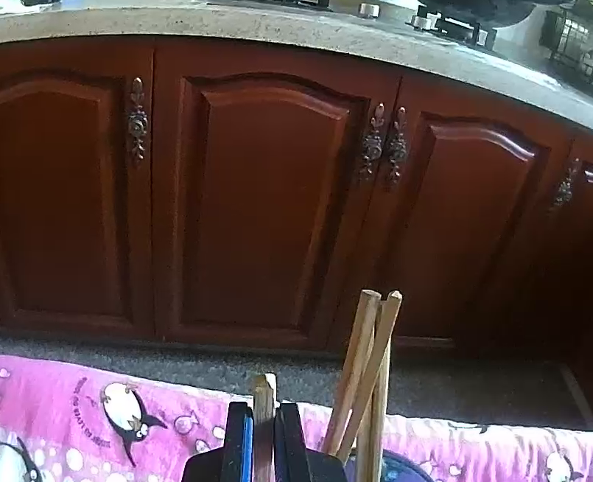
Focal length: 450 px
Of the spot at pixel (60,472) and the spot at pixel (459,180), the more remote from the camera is the spot at pixel (459,180).
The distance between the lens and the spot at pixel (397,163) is eighty-one centimetres.
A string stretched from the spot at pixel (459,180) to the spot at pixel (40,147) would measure seventy-eight centimetres.
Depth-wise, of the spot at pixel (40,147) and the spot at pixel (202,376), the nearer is the spot at pixel (40,147).
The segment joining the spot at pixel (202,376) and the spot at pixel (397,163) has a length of sixty-seven centimetres.
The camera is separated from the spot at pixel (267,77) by seventy centimetres.
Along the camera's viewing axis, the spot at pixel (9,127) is sixty-eight centimetres out.
